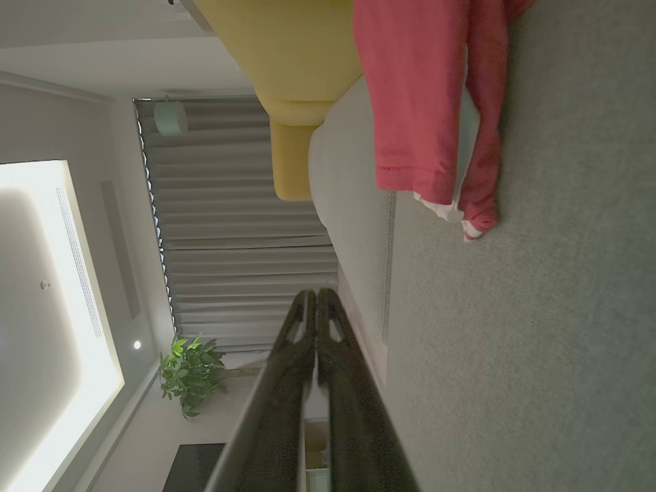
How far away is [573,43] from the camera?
139 mm

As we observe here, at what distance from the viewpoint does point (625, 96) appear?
0.118 m

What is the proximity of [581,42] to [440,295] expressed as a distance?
16.4cm

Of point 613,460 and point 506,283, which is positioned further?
point 506,283

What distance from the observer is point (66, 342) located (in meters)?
2.551

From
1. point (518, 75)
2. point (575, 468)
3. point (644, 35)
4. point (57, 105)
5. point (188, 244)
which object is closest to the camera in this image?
point (644, 35)

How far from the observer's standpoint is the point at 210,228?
364.3 cm

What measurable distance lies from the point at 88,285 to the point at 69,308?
23.7 centimetres

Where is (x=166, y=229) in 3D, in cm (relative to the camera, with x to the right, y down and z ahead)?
(-175.3, -18.1, 360.8)

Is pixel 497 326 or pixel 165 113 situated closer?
pixel 497 326

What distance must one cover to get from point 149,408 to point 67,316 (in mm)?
1235

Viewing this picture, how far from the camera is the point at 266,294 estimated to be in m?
3.902

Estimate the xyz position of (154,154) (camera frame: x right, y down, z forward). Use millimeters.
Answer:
(-1757, -921, 3401)

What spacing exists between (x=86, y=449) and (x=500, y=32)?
3.531 meters

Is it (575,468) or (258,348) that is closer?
(575,468)

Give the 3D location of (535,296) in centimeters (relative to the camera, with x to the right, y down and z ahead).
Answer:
(9.6, 2.3, 15.7)

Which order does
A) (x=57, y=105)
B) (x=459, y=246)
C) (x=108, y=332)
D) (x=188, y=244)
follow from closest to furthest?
(x=459, y=246), (x=57, y=105), (x=108, y=332), (x=188, y=244)

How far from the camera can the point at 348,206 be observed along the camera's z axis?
29.78 inches

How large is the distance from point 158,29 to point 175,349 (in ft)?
8.948

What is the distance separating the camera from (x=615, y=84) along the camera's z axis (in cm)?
12.2

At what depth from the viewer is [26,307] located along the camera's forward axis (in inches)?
86.80

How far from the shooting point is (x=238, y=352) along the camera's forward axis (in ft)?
13.353

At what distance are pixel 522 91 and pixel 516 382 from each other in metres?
0.142
